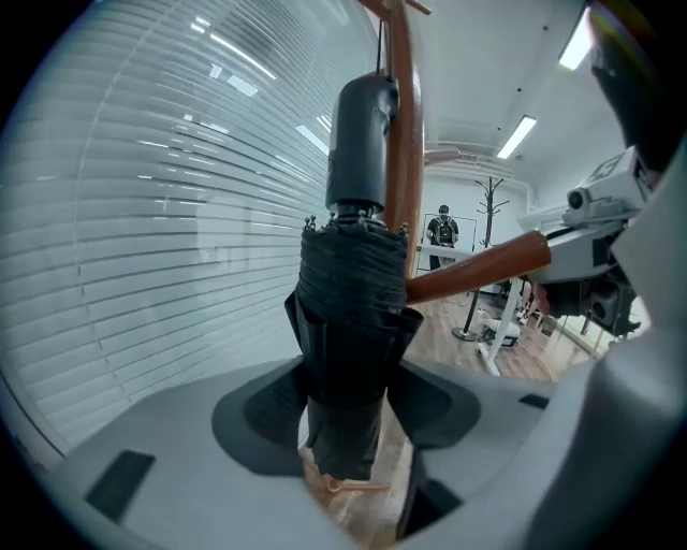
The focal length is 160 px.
[request] What is the distance between the folded black umbrella seen at 349,301 and the spot at 477,234, measured point to point? Round it. Spell it out.
[reply] four hundred twelve centimetres
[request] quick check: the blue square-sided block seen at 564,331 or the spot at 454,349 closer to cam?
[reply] no blue square-sided block visible
[request] Which is farther away in this picture, the spot at 224,167 or the spot at 316,202?
[reply] the spot at 316,202
[request] What's the depth to the brown wooden coat stand seen at 403,161? Round it. Spell it out.
[reply] ten centimetres
[request] What's the distance between the spot at 220,182 and the spot at 466,159? Round it. Spell it out.
[reply] four hundred twenty centimetres
